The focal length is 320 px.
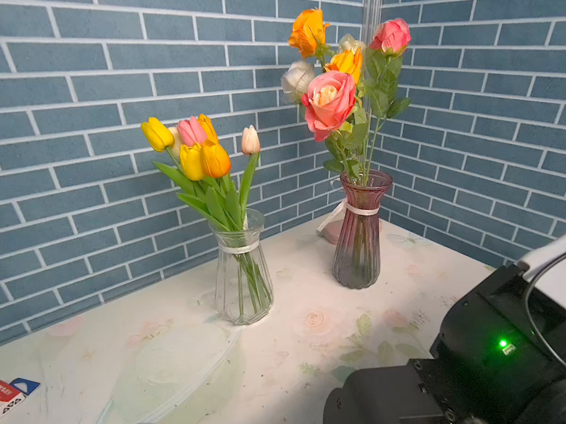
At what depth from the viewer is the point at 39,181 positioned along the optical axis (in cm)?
55.0

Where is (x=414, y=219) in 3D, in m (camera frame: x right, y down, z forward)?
(0.390, 0.023, 0.910)

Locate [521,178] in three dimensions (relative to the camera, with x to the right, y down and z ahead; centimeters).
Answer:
(53.0, -6.9, 67.2)

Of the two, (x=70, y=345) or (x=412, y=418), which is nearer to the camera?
(x=412, y=418)

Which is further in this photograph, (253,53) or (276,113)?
(276,113)

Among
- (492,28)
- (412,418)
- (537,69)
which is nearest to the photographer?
(412,418)

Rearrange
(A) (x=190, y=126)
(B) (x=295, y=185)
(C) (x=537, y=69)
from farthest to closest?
(B) (x=295, y=185), (C) (x=537, y=69), (A) (x=190, y=126)

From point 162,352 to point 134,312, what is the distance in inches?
4.97

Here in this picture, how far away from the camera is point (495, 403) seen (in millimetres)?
172

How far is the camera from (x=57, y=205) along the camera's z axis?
0.573 meters

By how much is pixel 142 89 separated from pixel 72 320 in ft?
1.348

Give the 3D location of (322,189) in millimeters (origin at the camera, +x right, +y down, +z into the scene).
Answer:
(126, -61, 982)

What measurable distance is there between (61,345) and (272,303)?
1.188 feet

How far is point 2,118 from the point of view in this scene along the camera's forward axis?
19.79 inches

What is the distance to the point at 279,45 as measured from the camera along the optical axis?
0.751 meters

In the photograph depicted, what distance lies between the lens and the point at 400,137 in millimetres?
882

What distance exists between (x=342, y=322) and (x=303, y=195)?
0.447 m

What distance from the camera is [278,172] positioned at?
85.5cm

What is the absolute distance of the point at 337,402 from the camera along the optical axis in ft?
0.679

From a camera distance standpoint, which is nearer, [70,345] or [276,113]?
[70,345]

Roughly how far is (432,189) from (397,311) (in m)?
0.397

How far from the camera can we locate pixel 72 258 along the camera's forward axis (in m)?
0.608

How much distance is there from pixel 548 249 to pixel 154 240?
0.671 m
